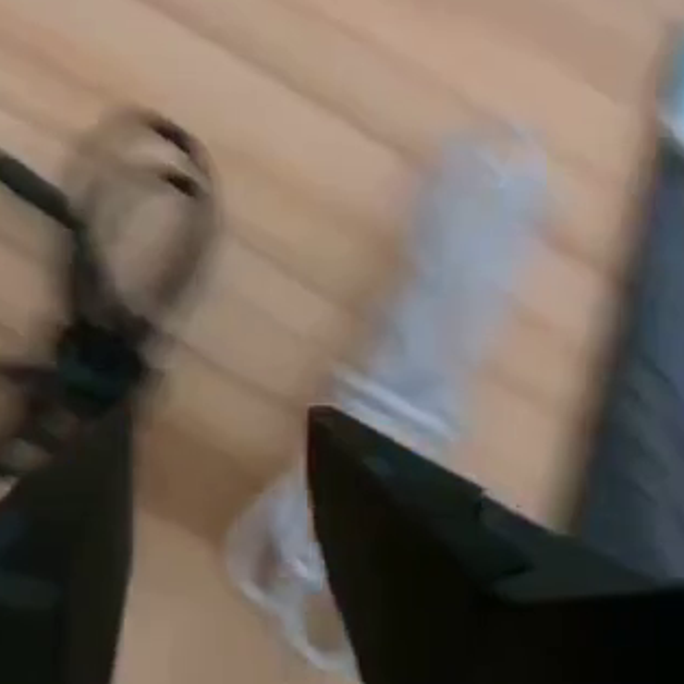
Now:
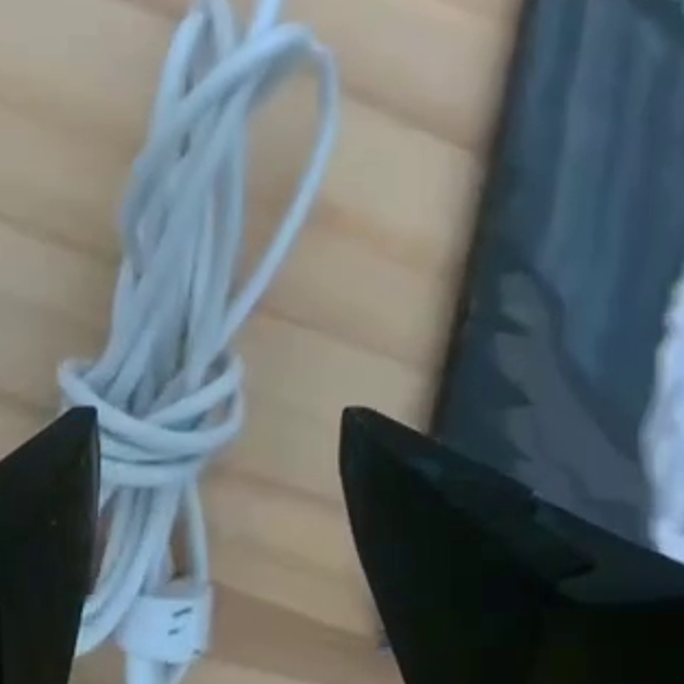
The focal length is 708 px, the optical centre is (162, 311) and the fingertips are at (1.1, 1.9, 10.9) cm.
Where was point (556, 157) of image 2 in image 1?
[680, 299]
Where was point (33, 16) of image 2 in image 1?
[325, 146]
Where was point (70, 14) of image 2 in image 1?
[349, 149]
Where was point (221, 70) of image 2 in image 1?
[481, 200]
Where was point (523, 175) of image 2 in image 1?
[658, 306]
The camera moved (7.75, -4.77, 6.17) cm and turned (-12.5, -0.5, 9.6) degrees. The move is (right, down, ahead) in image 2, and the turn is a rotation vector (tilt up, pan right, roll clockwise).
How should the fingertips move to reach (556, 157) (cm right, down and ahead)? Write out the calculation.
In image 1: (680, 299)
Lens distortion: small
Corrected for the turn = (680, 299) rotated by (12.5, 0.5, -9.6) degrees = (689, 49)
Shift in x = 689 - 556 = 133 px
Pixels from centre = 689 - 162 = 527 px
Depth = (focal length · move right - pixels from centre · move ahead) / shift = (708 · 7.75 - 527 · 6.17) / 133 = (5487 - 3251.59) / 133 = 2235.41 / 133 = 16.8 cm
Right of the camera ≈ 9.5 cm
Down from the camera ≈ -3.7 cm
Offset = (right, down, depth) - fingertips = (9.5, -3.7, 16.8) - (1.1, 1.9, 10.9) = (8.4, -5.6, 5.9) cm
Would the fingertips close on that exact spot? no
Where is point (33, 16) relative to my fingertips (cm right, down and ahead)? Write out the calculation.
In image 1: (325, 146)
Lens distortion: small
Corrected for the turn = (325, 146) rotated by (12.5, 0.5, -9.6) degrees = (299, -57)
Shift in x = 299 - 33 = 266 px
Pixels from centre = 299 - 162 = 137 px
Depth = (focal length · move right - pixels from centre · move ahead) / shift = (708 · 7.75 - 137 · 6.17) / 266 = (5487 - 845.29) / 266 = 4641.71 / 266 = 17.5 cm
Right of the camera = (x - centre x) · depth / focal length = (33 - 162) · 17.5 / 708 = -3.2 cm
Down from the camera = (y - centre y) · depth / focal length = (16 - 311) · 17.5 / 708 = -7.3 cm
Offset = (right, down, depth) - fingertips = (-3.2, -7.3, 17.5) - (1.1, 1.9, 10.9) = (-4.3, -9.2, 6.6) cm
Would the fingertips close on that exact spot? no
